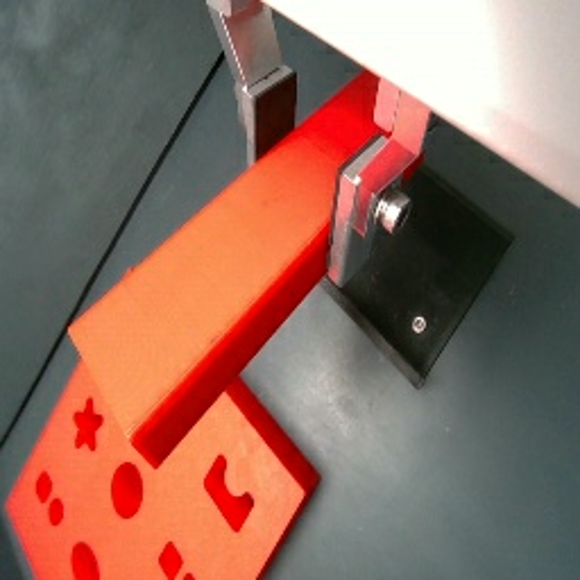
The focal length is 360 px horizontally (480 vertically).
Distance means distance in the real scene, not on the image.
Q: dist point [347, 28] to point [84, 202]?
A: Looks like 39.9 cm.
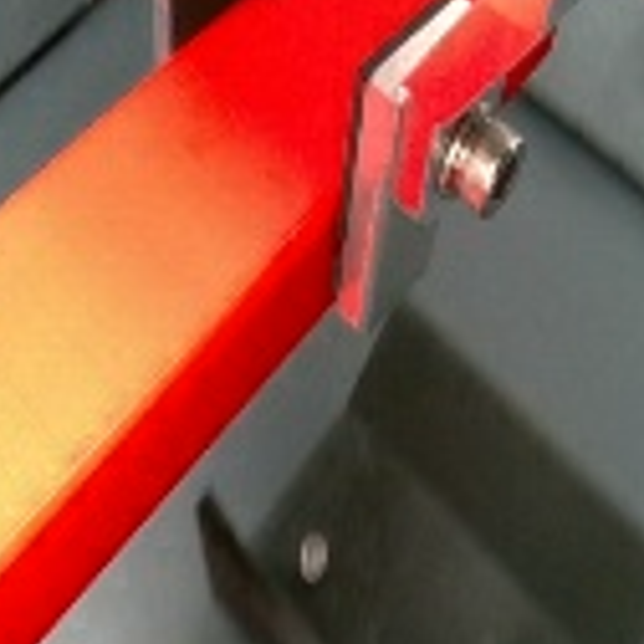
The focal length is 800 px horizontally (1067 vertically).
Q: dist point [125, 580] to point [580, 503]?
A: Looks like 16.3 cm.
